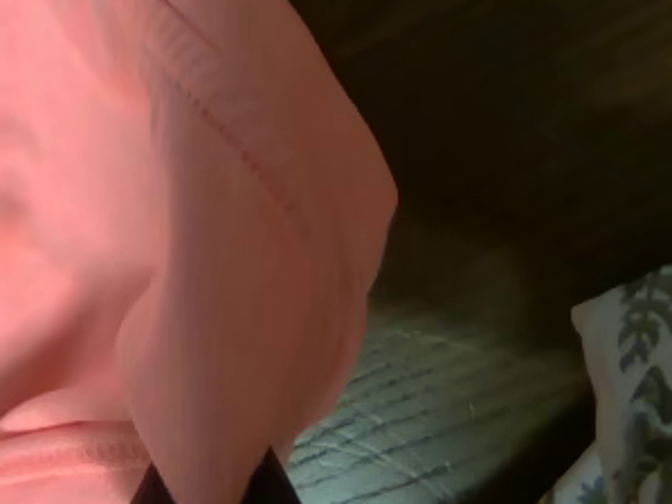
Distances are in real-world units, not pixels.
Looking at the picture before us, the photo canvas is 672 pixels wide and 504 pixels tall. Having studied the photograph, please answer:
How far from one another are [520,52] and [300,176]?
0.142ft

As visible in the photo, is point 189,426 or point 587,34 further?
point 587,34

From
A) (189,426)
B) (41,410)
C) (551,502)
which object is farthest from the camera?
(41,410)

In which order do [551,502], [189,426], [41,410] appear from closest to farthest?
[189,426] → [551,502] → [41,410]

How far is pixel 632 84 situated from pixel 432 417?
2.67 inches

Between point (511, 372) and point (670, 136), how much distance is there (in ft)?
0.158

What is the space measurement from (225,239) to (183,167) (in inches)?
0.61

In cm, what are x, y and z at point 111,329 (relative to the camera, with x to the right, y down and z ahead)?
(-4.5, 1.6, 14.2)

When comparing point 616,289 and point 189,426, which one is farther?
point 616,289

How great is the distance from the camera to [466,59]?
13.3 centimetres

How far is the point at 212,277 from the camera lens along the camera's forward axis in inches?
4.94

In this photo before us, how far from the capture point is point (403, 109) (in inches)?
5.33

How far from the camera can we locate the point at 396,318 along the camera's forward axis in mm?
140

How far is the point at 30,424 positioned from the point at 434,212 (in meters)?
0.093

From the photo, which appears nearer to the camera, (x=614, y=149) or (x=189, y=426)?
(x=189, y=426)

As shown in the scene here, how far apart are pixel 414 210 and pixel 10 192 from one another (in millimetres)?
81

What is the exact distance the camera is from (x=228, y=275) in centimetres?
12.7

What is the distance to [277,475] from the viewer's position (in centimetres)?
8.1

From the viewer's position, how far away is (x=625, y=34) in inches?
5.10

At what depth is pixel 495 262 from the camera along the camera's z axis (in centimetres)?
13.7

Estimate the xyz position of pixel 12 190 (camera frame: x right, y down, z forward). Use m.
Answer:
(-0.066, -0.013, 0.141)

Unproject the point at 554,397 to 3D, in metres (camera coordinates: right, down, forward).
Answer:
(0.038, 0.026, 0.138)

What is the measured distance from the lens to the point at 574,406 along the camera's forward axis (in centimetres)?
13.8
